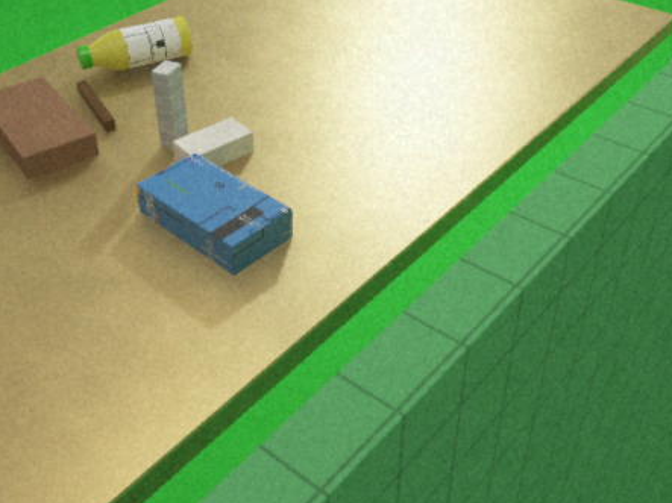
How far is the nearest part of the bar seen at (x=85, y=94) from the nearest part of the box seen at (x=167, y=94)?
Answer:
about 0.068 m
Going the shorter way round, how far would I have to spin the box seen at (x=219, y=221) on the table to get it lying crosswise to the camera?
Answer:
about 42°
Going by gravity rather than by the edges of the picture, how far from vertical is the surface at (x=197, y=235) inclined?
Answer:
about 1°
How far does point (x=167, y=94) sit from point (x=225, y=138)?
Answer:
about 0.078 m
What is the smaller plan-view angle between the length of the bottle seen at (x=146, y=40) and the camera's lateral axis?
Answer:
about 27°
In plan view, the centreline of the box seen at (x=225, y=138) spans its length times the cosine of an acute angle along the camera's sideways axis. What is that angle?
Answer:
about 40°
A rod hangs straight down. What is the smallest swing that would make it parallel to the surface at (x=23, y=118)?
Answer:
about 90°
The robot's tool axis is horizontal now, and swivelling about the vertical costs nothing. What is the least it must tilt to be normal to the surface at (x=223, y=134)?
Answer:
about 89°
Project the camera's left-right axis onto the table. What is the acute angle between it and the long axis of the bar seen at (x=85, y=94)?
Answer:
about 59°
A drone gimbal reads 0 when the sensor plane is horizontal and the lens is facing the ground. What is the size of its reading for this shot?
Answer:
about 50°
